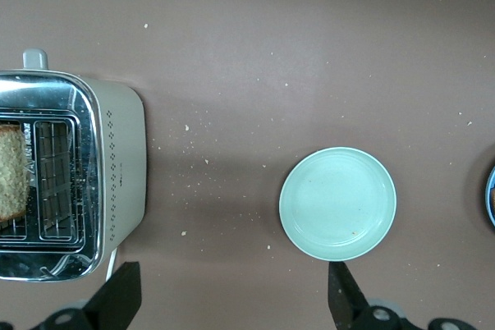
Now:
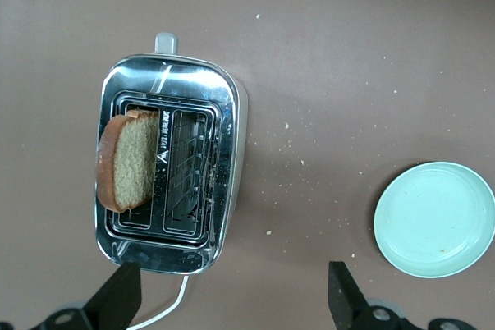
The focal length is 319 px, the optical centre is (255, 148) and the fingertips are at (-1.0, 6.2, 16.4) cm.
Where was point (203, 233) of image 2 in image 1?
[81, 237]
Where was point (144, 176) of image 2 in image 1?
[19, 189]
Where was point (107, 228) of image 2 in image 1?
out of view
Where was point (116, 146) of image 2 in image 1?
out of view
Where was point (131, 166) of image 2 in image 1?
out of view
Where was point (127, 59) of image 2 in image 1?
out of view
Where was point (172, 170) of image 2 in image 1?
[46, 179]
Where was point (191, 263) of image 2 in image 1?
[72, 268]
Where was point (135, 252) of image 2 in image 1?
[15, 263]
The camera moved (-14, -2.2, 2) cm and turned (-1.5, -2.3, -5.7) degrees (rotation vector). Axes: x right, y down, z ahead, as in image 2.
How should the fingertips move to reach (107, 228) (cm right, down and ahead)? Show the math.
Match in image 1: out of view, so can't triangulate
Estimated depth ≈ 35.6 cm
Right of the camera ≈ -16.7 cm
Down from the camera ≈ 9.1 cm
From the fingertips = (right, down, depth) − fingertips = (-16.7, 9.1, 35.6) − (-1.0, 6.2, 16.4) = (-15.7, 2.9, 19.2) cm
Is that point where the fingertips would close? no
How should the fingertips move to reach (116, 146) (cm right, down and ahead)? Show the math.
Match in image 1: out of view, so can't triangulate
Estimated depth ≈ 30.0 cm
Right of the camera ≈ -13.2 cm
Down from the camera ≈ -0.1 cm
From the fingertips = (right, down, depth) − fingertips = (-13.2, -0.1, 30.0) − (-1.0, 6.2, 16.4) = (-12.2, -6.3, 13.6) cm
Is that point where the fingertips would close? no
